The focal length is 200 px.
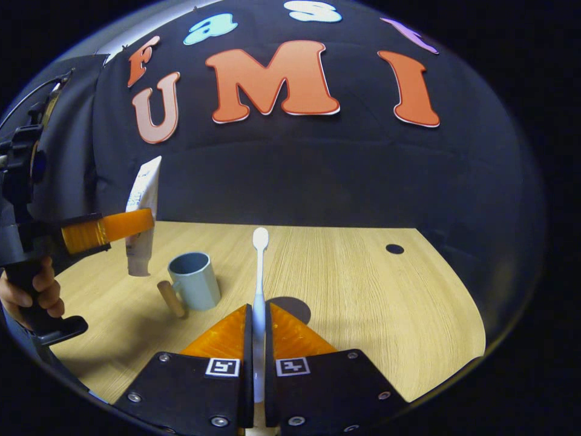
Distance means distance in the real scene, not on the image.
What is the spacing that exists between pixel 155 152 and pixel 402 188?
0.886 meters

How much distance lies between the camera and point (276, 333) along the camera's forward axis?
0.317 ft

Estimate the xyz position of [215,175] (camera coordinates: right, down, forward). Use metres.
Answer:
(-0.244, -0.164, 0.600)

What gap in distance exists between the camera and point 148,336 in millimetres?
187

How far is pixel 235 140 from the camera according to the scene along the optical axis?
53.1cm

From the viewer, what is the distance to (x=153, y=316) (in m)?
0.233

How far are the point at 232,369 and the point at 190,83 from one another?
2.510 feet

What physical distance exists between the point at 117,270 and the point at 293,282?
463 millimetres

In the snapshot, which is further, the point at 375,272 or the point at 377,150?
the point at 377,150

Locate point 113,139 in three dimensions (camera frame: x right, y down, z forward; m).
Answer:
(-0.807, -0.446, 0.556)

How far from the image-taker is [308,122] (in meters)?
0.467

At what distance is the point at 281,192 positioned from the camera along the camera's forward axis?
1.938ft

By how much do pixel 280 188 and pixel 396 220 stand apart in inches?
15.44

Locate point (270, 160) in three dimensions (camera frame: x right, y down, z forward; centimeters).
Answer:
(-5.5, -19.0, 54.5)

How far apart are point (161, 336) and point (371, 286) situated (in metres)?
0.386

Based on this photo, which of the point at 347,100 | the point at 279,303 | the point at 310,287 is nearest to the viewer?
the point at 279,303

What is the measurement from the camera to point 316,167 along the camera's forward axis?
0.532m

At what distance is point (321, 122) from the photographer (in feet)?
1.513

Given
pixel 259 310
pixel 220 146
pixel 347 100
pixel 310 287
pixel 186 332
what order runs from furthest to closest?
pixel 220 146, pixel 347 100, pixel 310 287, pixel 186 332, pixel 259 310

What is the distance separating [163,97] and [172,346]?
84.3cm

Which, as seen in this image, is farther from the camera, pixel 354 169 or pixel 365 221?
pixel 365 221

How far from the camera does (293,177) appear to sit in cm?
55.9

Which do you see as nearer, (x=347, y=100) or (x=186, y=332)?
(x=186, y=332)
